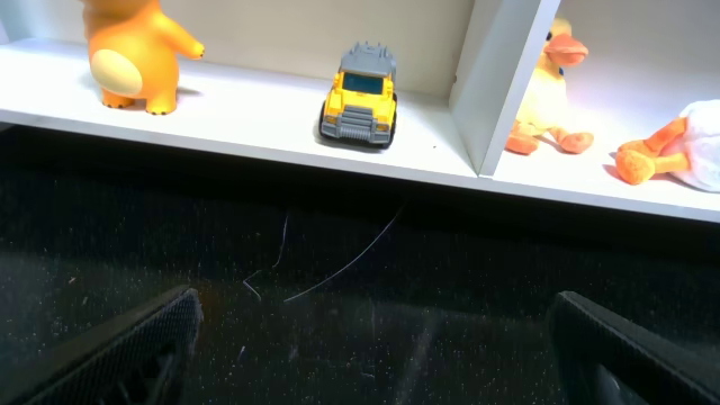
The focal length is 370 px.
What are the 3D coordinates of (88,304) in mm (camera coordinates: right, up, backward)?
(-190, -73, -260)

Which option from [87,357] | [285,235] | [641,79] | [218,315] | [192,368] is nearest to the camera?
[87,357]

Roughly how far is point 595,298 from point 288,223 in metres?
0.30

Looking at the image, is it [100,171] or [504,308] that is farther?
[100,171]

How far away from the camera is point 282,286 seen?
0.985 ft

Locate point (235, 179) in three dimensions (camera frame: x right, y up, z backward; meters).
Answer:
(-0.135, 0.028, -0.424)

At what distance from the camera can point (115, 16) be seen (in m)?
0.29

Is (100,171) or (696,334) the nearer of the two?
(696,334)

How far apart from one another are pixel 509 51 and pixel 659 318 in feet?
0.91

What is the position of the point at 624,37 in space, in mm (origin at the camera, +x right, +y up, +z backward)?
(283, 172, -374)

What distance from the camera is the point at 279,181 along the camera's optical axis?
432 mm

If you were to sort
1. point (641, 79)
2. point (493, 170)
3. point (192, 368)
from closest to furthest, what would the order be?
point (192, 368)
point (493, 170)
point (641, 79)

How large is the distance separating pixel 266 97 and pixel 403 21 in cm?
18.7

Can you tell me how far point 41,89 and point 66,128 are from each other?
72mm

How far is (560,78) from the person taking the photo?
347mm

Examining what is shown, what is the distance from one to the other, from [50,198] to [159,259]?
148mm

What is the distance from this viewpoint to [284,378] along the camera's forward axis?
235mm

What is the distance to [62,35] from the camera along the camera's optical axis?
44.4 cm

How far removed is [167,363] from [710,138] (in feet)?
1.34

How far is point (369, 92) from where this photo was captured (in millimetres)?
313

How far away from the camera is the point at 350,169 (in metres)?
0.30

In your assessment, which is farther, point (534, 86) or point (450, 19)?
point (450, 19)

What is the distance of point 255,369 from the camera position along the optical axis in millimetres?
238
